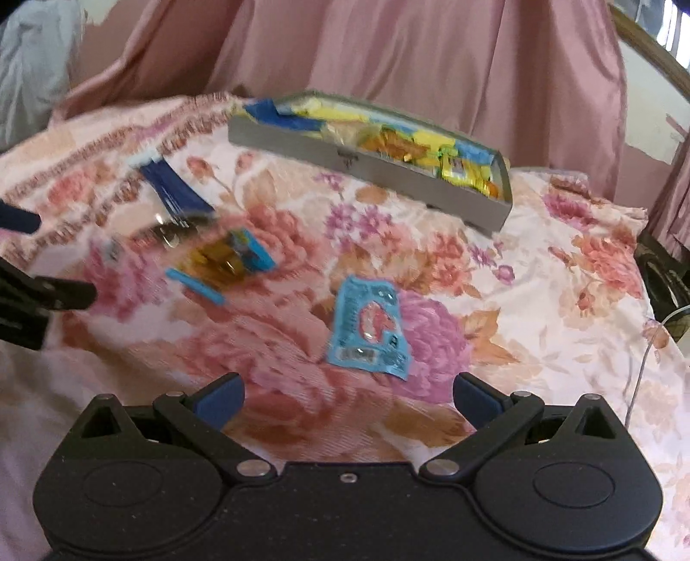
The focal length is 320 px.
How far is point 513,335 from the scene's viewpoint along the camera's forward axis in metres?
0.281

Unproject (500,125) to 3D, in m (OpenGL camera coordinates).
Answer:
(0.321, 0.363, -0.556)

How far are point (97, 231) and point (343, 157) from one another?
272 mm

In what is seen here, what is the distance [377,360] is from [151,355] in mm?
157

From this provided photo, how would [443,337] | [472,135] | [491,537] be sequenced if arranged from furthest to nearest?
[472,135] → [443,337] → [491,537]

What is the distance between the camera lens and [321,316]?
261mm

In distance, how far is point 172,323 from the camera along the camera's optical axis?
0.670 feet

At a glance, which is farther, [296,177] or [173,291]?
[296,177]

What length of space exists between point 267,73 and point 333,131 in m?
0.434

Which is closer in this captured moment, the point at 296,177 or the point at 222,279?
the point at 222,279

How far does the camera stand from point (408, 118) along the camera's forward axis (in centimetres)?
48.8

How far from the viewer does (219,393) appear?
101 millimetres

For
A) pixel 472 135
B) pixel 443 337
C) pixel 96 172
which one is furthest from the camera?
pixel 472 135

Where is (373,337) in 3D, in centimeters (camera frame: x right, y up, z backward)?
(1.9, -3.1, -24.5)

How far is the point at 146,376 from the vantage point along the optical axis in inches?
6.43

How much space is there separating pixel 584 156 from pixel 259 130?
502 mm

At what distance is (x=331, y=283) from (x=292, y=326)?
0.198ft

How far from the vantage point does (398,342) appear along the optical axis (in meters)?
0.251

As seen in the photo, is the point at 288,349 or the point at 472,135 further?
the point at 472,135

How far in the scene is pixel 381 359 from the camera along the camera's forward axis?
236 millimetres

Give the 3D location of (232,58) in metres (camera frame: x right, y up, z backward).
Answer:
(-0.258, 0.531, -0.536)

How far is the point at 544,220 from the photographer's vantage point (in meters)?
0.362

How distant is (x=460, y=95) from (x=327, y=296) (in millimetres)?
543
